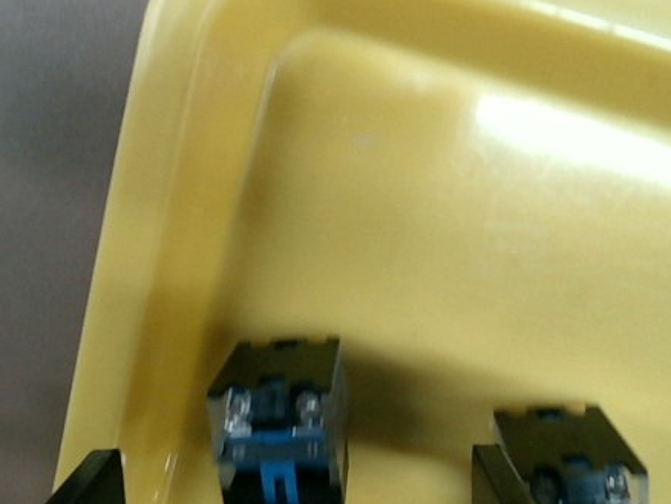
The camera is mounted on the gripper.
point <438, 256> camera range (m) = 0.16
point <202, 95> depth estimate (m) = 0.13
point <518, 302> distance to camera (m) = 0.16
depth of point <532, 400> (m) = 0.17
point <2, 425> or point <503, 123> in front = point <503, 123>
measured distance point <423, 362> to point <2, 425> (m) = 0.13
